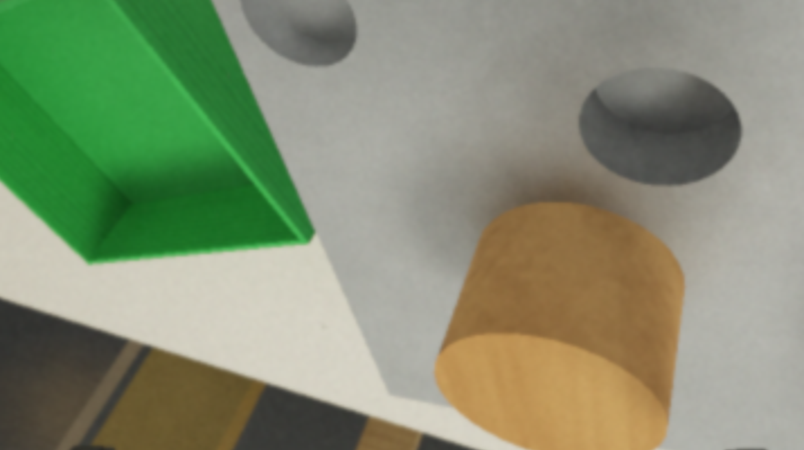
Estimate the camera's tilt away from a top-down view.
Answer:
54°
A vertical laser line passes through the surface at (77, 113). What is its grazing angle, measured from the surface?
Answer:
90°
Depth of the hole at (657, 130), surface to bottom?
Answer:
0.012 meters
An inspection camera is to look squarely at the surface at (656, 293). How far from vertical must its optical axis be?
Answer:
90°
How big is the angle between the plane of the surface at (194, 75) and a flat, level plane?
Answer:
90°
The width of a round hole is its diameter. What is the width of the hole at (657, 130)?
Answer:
0.023 meters
